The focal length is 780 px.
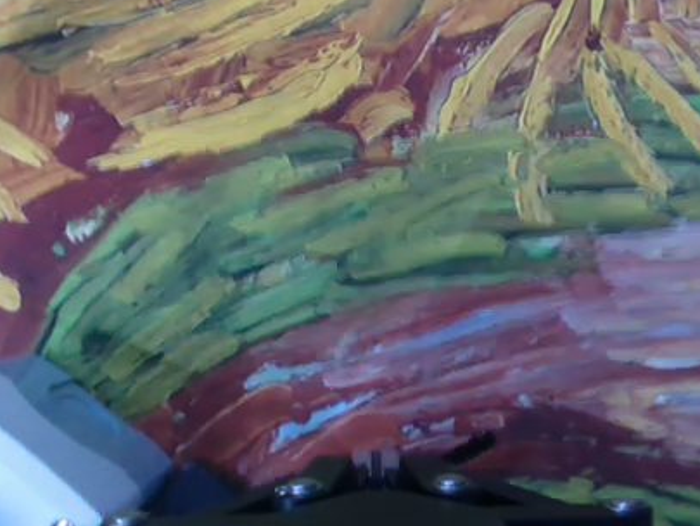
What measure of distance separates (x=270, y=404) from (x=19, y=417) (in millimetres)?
86

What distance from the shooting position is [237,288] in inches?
11.52

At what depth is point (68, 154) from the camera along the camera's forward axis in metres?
0.296

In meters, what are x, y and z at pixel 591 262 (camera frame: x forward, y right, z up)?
(0.285, 0.089, 0.000)

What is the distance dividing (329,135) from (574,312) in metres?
0.112

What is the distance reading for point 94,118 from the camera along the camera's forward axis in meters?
0.296

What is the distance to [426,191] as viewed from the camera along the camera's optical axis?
11.36 inches

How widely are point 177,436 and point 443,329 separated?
0.106m

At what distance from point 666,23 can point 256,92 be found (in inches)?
6.09

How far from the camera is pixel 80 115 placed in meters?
0.296

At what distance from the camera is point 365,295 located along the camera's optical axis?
290 mm

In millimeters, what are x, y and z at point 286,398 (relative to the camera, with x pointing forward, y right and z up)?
(291, -24, -50)

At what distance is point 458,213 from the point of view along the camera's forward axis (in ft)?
0.944

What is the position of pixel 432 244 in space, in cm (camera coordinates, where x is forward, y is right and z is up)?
(28.8, 3.1, 0.7)

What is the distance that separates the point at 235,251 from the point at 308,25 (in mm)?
89

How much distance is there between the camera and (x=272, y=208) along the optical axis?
0.959ft

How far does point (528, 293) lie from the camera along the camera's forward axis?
11.26 inches

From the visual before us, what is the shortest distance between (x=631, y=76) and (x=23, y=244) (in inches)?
9.21
